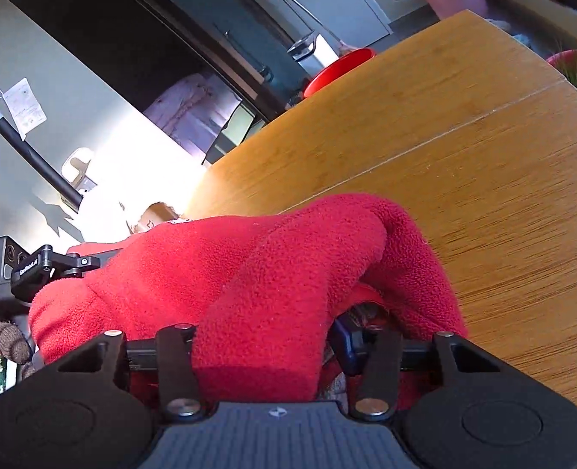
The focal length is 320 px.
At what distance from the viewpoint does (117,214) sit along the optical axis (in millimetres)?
521

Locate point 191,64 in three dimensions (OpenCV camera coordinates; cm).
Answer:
(-71.0, -126.8, 207.1)

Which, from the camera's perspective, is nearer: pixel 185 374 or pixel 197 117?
pixel 185 374

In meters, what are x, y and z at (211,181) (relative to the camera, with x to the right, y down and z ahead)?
(-0.148, -0.104, 0.606)

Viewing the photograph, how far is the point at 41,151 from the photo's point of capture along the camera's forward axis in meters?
0.639

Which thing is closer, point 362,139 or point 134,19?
point 362,139

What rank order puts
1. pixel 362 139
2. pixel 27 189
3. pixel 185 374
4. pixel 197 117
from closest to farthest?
1. pixel 185 374
2. pixel 362 139
3. pixel 27 189
4. pixel 197 117

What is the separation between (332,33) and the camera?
6.305ft

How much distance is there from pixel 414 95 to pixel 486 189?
0.554ft

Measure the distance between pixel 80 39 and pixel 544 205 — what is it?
6.893 ft

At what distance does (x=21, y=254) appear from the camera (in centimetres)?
26.8

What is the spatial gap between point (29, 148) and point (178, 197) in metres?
0.517

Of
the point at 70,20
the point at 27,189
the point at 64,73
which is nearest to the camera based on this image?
the point at 27,189

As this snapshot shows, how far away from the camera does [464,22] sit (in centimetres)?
31.7

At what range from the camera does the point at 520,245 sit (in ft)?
0.470

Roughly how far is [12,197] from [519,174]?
91.1 centimetres

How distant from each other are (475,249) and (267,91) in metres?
1.750

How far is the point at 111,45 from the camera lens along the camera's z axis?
1481mm

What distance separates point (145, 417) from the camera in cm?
4.9

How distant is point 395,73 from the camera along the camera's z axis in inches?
14.21

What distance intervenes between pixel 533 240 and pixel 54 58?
3.847 ft

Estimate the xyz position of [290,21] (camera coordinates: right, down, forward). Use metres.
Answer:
(0.027, -1.637, 2.079)

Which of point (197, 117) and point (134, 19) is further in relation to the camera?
point (197, 117)
